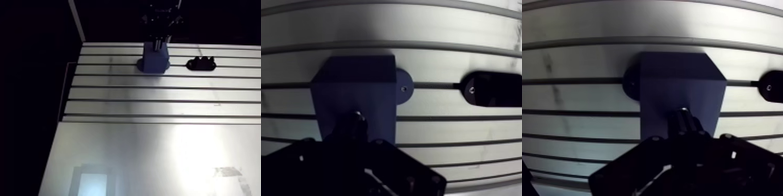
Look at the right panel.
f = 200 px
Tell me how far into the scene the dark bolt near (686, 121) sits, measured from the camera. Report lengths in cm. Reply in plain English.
From the lens, the dark bolt near (686, 121) is about 15.6 centimeters away.
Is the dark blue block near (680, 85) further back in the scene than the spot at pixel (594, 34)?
no
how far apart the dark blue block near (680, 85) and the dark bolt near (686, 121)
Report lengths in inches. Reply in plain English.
The real-world distance between the dark blue block near (680, 85) and the dark bolt near (686, 121) is approximately 1.2 inches.
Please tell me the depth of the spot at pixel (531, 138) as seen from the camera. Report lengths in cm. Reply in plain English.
The spot at pixel (531, 138) appears at a camera distance of 28.9 centimeters.
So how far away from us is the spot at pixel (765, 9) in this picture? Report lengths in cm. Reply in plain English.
From the lens, the spot at pixel (765, 9) is about 19.7 centimeters away.
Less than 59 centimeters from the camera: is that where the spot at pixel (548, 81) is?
yes
